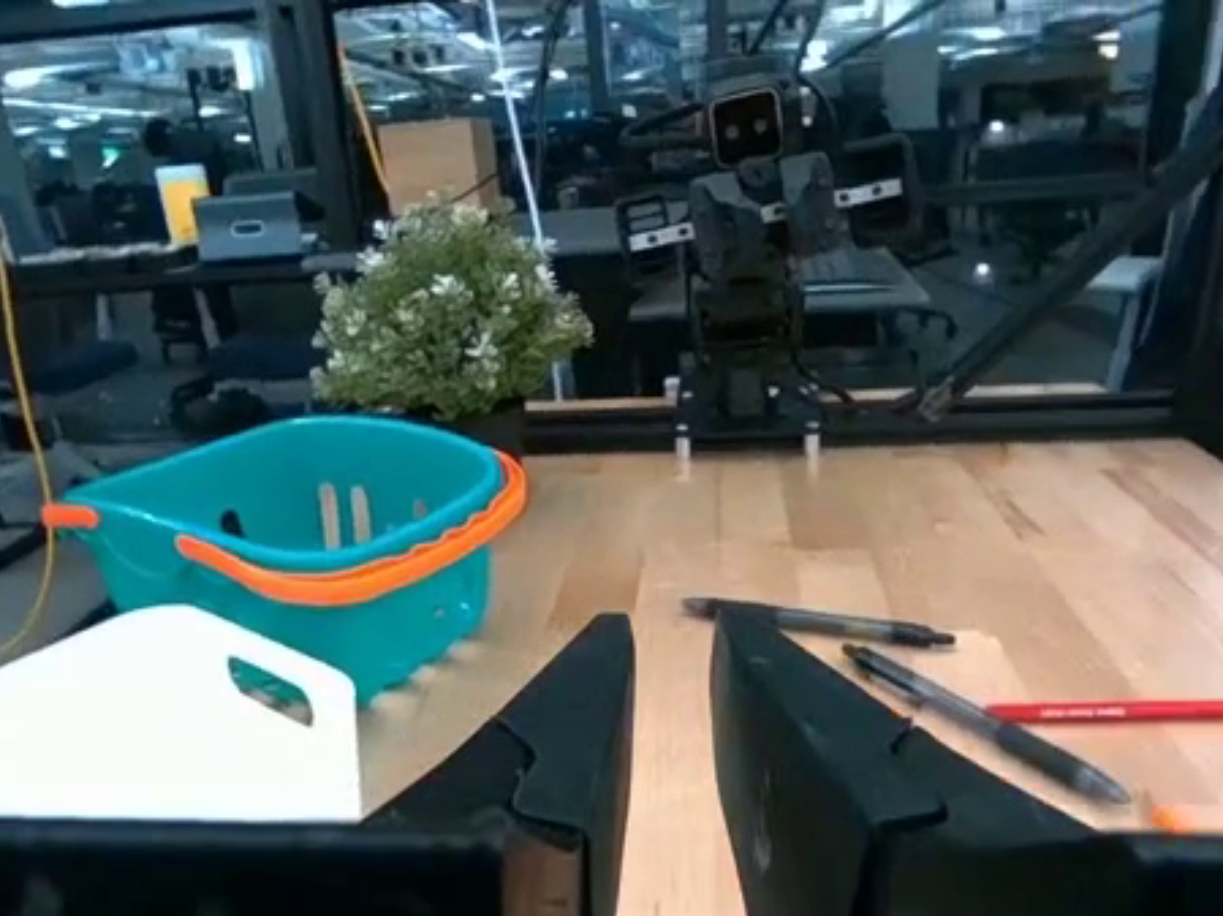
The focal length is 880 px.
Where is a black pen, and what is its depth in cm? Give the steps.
Pixel: (1025, 746)
Edge pixels: (847, 647), (1127, 803)
Size in pixels = √((1127 - 847)² + (803 - 647)²) = 321 px
Actual size ≈ 13.5 cm
Depth = focal length · actual size / size in pixels = 880 · 13.5 / 321 = 37.0 cm
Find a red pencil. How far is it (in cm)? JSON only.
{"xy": [1104, 710], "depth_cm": 37.7}
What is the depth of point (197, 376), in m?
3.718
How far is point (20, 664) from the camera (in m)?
0.323
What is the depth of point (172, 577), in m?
0.419
